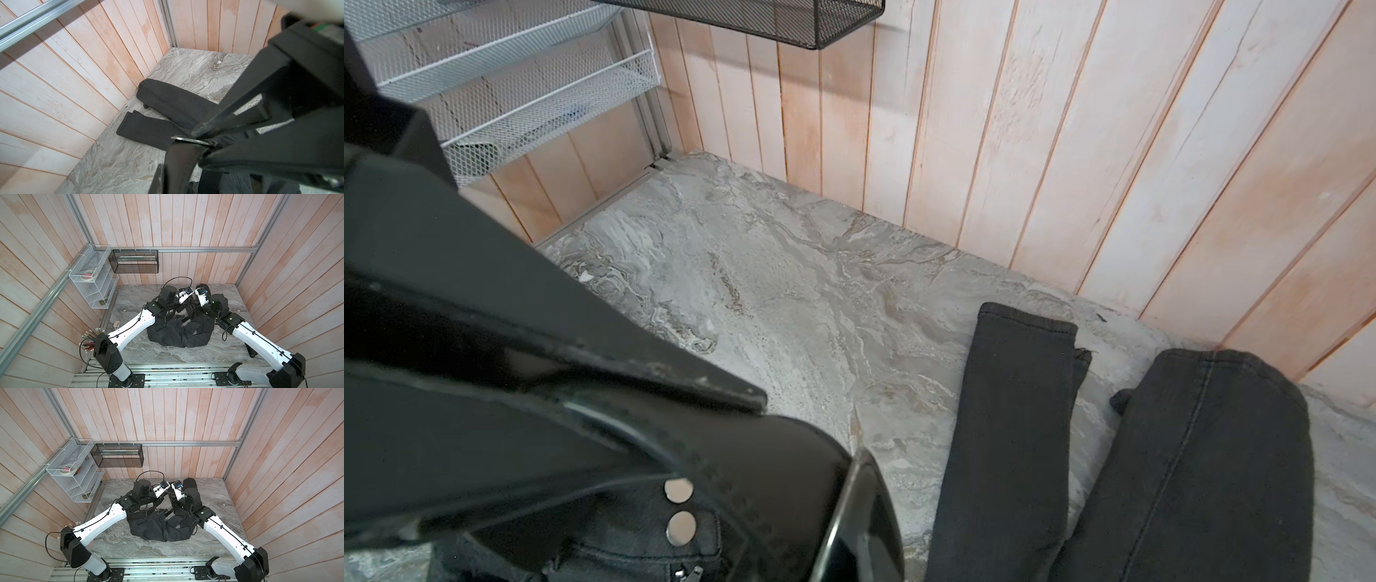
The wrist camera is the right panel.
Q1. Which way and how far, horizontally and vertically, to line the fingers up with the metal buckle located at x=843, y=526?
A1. right 5 mm; up 15 mm

